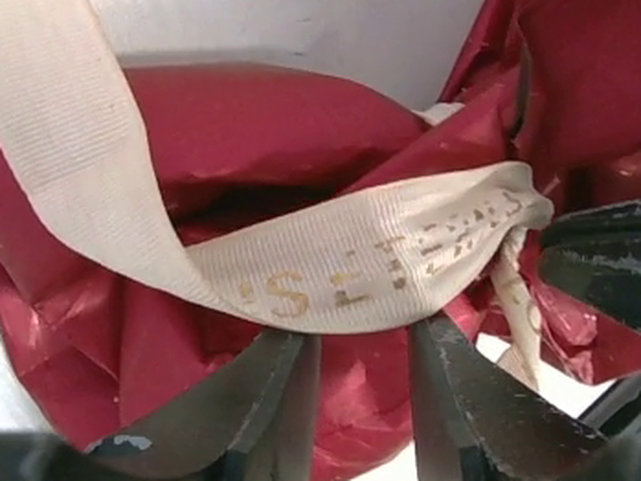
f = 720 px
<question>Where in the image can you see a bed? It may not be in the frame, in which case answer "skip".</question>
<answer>skip</answer>
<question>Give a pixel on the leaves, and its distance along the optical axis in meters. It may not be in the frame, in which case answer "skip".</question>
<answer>skip</answer>
